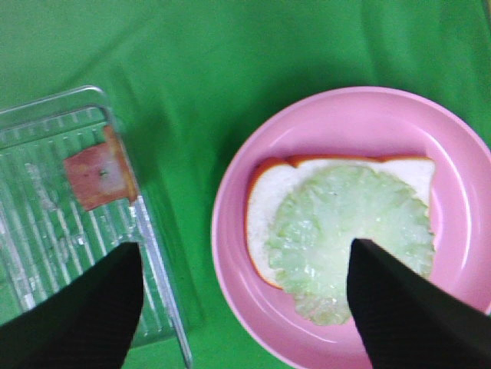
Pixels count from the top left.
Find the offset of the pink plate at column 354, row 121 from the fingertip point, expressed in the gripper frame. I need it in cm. right 8.1; up 0.7; forward 16.2
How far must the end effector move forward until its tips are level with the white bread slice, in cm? 14.1
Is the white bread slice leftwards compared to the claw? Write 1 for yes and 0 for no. 0
